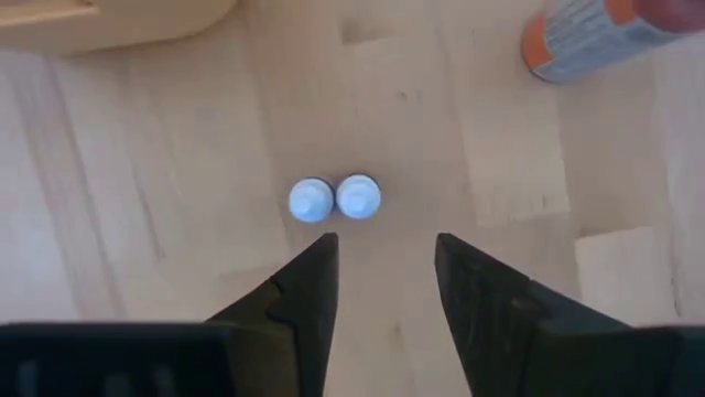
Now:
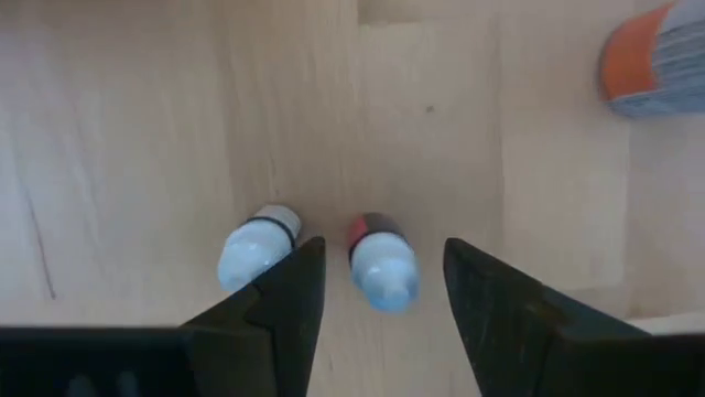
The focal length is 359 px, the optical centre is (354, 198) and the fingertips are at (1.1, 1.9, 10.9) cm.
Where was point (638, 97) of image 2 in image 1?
[545, 67]
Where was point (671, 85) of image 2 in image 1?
[559, 55]
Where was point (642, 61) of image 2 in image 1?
[541, 41]
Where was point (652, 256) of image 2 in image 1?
[589, 186]
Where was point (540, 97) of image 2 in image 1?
[481, 77]
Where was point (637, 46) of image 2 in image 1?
[538, 31]
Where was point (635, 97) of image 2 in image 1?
[544, 67]
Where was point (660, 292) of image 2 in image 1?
[602, 213]
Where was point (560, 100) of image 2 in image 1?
[496, 77]
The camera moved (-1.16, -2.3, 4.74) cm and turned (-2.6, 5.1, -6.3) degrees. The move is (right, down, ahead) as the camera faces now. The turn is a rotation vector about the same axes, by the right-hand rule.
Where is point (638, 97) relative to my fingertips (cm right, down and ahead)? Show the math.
Same point in image 1: (545, 67)
Lens distortion: small
Corrected for the turn = (545, 67) rotated by (2.6, -5.1, 6.3) degrees = (522, 74)
Parallax in x = 522 - 638 = -116 px
Pixels from centre = 522 - 354 = 168 px
Depth = (focal length * move right - pixels from centre * move ahead) / parallax = (359 * (-1.16) - 168 * 4.74) / (-116) = (-416.44 - 796.32) / (-116) = -1212.76 / (-116) = 10.5 cm
Right of the camera = (x - centre x) * depth / focal length = (638 - 354) * 10.5 / 359 = 8.3 cm
Down from the camera = (y - centre y) * depth / focal length = (97 - 198) * 10.5 / 359 = -3.0 cm
Offset = (right, down, depth) - fingertips = (8.3, -3.0, 10.5) - (1.1, 1.9, 10.9) = (7.2, -4.9, -0.4) cm
Between the fingers? no
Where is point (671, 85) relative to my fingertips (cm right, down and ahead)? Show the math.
Same point in image 1: (559, 55)
Lens distortion: small
Corrected for the turn = (559, 55) rotated by (2.6, -5.1, 6.3) degrees = (536, 64)
Parallax in x = 536 - 671 = -135 px
Pixels from centre = 536 - 354 = 182 px
Depth = (focal length * move right - pixels from centre * move ahead) / parallax = (359 * (-1.16) - 182 * 4.74) / (-135) = (-416.44 - 862.68) / (-135) = -1279.12 / (-135) = 9.5 cm
Right of the camera = (x - centre x) * depth / focal length = (671 - 354) * 9.5 / 359 = 8.4 cm
Down from the camera = (y - centre y) * depth / focal length = (85 - 198) * 9.5 / 359 = -3.0 cm
Offset = (right, down, depth) - fingertips = (8.4, -3.0, 9.5) - (1.1, 1.9, 10.9) = (7.3, -4.9, -1.4) cm
Between the fingers? no
